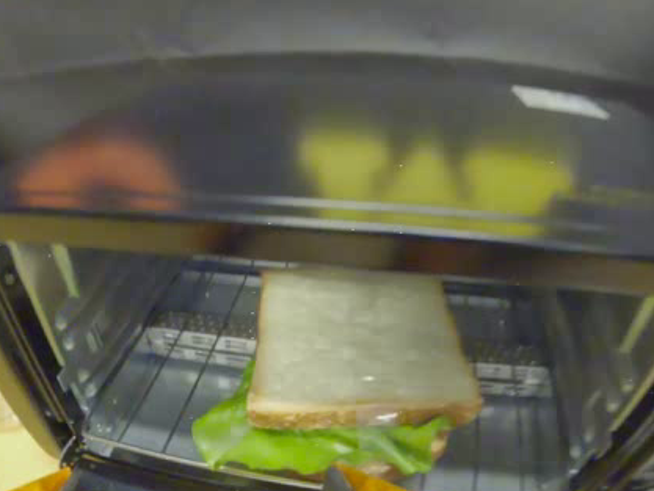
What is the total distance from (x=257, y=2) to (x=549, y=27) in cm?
32.4

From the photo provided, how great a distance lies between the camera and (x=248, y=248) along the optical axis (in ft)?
0.45

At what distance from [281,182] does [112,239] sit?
57mm

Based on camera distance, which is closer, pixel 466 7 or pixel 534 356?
pixel 534 356

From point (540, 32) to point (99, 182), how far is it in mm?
513

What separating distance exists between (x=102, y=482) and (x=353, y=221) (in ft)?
0.67

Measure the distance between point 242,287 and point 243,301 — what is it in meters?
0.01

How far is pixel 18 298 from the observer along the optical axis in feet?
0.56

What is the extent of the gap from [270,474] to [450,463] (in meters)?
0.09

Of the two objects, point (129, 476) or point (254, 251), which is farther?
point (129, 476)

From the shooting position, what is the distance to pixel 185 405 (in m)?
0.25

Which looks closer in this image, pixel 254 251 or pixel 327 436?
pixel 254 251

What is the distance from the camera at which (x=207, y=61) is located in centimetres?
53.0

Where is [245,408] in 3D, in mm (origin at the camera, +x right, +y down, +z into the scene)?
(-39, 94, 241)

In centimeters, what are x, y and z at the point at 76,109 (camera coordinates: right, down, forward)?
(-30.5, -20.5, 56.0)

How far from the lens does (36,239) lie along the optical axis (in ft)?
0.47

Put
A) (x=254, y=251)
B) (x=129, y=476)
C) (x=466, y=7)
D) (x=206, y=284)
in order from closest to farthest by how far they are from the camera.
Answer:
(x=254, y=251) < (x=129, y=476) < (x=206, y=284) < (x=466, y=7)

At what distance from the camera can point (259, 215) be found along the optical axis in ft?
0.45

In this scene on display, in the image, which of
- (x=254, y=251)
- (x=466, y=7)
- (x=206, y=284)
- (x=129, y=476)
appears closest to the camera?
(x=254, y=251)

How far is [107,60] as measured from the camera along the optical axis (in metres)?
0.53

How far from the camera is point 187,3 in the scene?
0.49 m

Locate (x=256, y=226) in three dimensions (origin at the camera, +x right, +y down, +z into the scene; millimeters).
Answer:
(-19, -6, 133)

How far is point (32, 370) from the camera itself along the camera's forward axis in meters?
0.19
